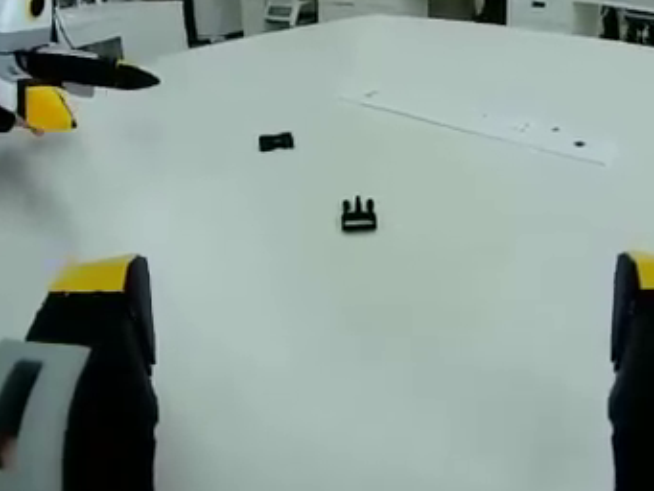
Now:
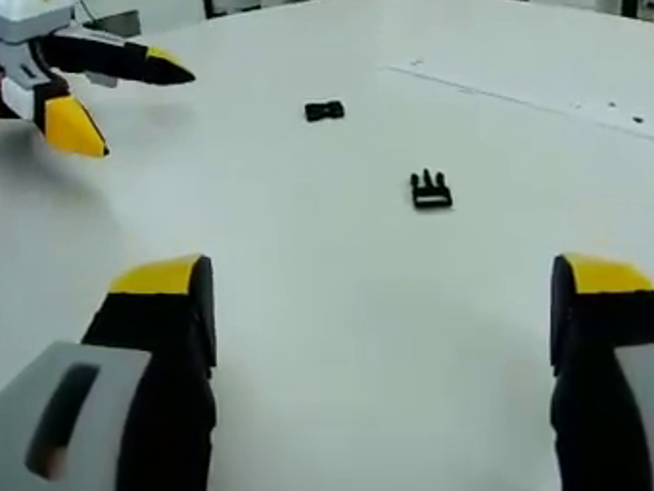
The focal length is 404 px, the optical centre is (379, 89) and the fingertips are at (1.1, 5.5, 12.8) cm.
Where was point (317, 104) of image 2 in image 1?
[270, 135]
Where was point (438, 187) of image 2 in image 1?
[366, 212]
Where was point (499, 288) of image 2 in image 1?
[427, 307]
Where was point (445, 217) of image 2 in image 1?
[372, 240]
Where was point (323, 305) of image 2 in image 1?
[254, 314]
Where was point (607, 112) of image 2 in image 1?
[549, 137]
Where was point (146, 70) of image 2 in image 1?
[116, 77]
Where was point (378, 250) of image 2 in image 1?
[308, 268]
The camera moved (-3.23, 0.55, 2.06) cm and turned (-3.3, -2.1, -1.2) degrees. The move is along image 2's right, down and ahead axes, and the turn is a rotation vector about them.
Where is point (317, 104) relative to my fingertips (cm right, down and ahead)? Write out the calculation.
In image 1: (270, 135)
Lens distortion: too large to triangulate
Depth by eye ≈ 31.7 cm
Right of the camera = (x - centre x) * depth / focal length = (317 - 379) * 31.7 / 404 = -4.9 cm
Down from the camera = (y - centre y) * depth / focal length = (104 - 89) * 31.7 / 404 = 1.2 cm
Offset = (right, down, depth) - fingertips = (-4.9, 1.2, 31.7) - (1.1, 5.5, 12.8) = (-6.0, -4.3, 18.9) cm
Between the fingers? no
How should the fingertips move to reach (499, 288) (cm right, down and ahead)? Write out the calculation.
In image 1: (427, 307)
Lens distortion: too large to triangulate
Depth by eye ≈ 14.8 cm
Right of the camera ≈ 5.0 cm
Down from the camera ≈ 8.3 cm
Offset = (right, down, depth) - fingertips = (5.0, 8.3, 14.8) - (1.1, 5.5, 12.8) = (3.9, 2.8, 2.0) cm
Between the fingers? no
